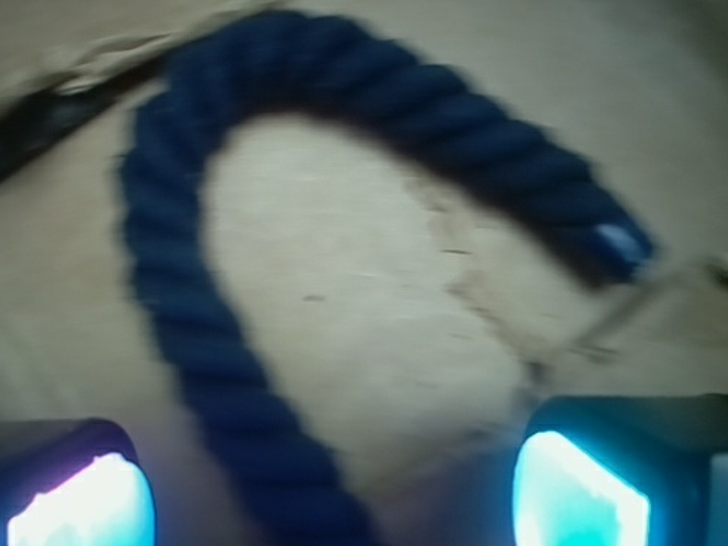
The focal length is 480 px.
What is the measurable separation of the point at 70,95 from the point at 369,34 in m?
0.064

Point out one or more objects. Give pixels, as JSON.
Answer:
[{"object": "rope", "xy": [228, 373]}]

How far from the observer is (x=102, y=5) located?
10.3cm

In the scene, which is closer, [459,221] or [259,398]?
[259,398]

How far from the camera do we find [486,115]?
97 millimetres

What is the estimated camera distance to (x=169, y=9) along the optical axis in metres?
0.104

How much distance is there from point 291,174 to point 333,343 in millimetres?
39

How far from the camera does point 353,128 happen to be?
0.359ft

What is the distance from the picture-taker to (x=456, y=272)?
0.108m

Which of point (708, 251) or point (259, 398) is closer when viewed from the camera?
point (259, 398)

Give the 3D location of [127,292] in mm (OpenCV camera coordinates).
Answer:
(-51, 4, 98)

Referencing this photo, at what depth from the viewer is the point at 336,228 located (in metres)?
0.106

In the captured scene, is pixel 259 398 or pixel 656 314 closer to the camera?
pixel 259 398

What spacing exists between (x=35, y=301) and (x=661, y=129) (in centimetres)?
14.8

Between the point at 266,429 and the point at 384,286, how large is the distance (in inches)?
1.59

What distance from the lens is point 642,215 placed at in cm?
11.3

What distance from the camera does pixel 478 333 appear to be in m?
0.107

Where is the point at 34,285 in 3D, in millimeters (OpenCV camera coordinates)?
(-72, 3, 96)
